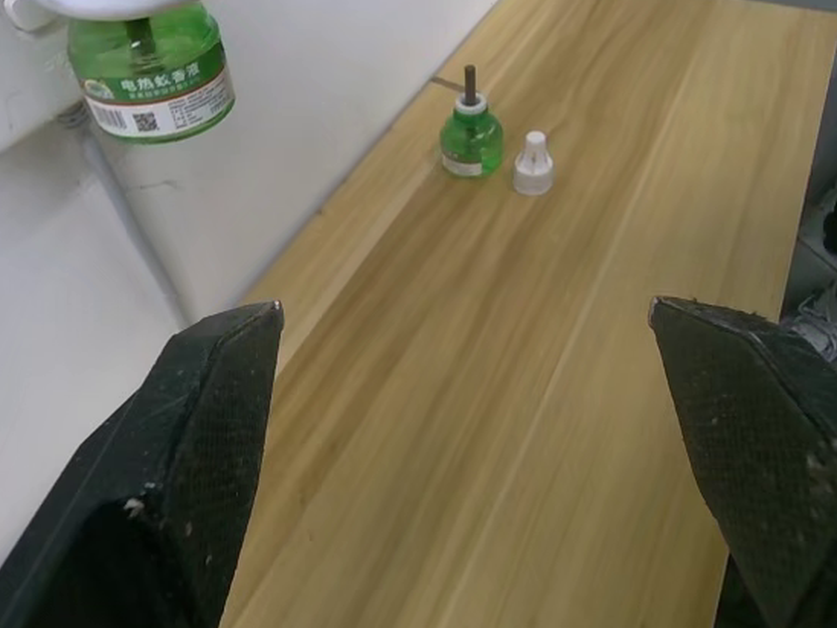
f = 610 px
closer to camera: the small white cap or the green liquid bottle?
A) the small white cap B) the green liquid bottle
B
What would the small white cap measure tip to tip?
A) 2.0 cm B) 4.3 cm
B
Am I right that the small white cap is wider than 1 cm?
A) No B) Yes
B
